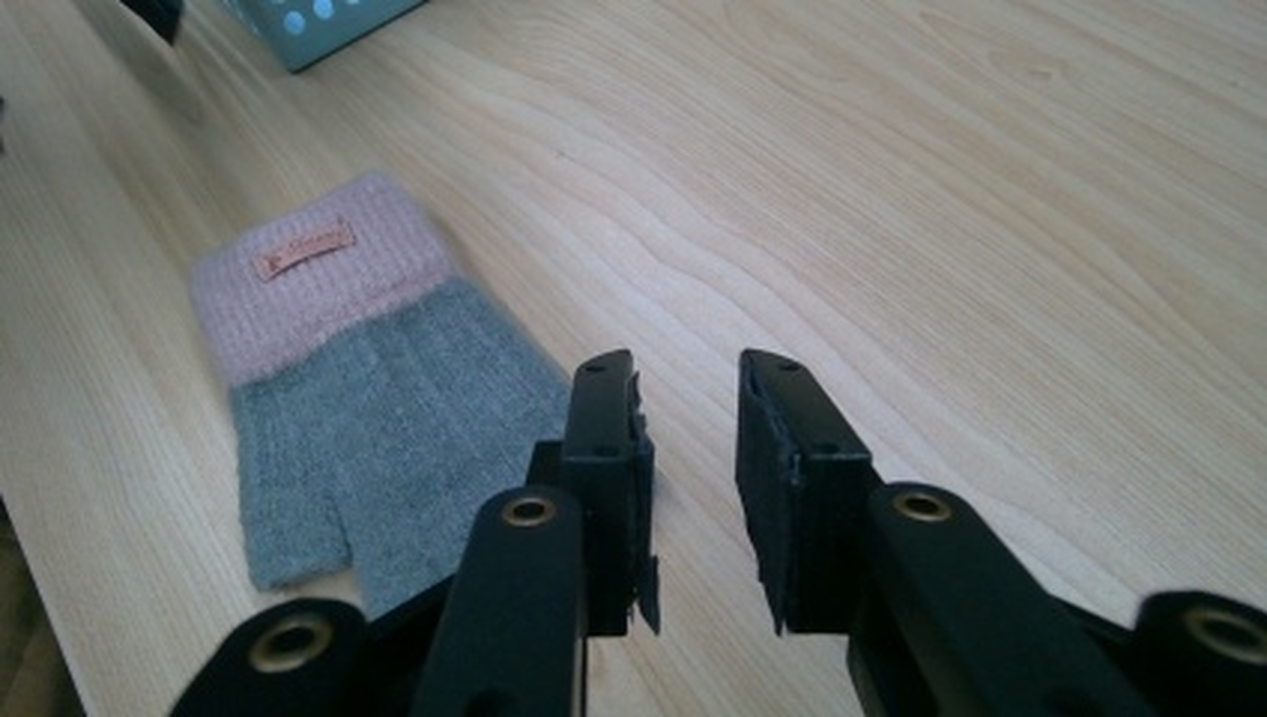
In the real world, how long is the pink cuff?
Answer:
7.7 cm.
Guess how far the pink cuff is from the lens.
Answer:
20.9 cm.
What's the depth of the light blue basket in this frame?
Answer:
30.4 cm.
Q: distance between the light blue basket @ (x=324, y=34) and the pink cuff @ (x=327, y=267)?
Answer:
16.3 cm.
